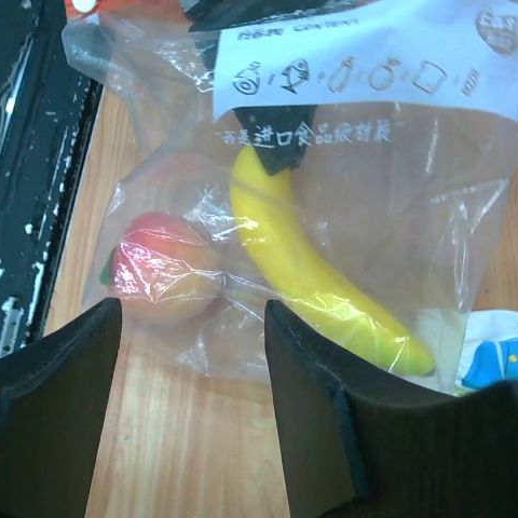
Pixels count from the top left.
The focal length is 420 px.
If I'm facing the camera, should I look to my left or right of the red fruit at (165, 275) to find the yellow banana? left
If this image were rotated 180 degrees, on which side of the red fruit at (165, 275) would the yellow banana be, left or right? left
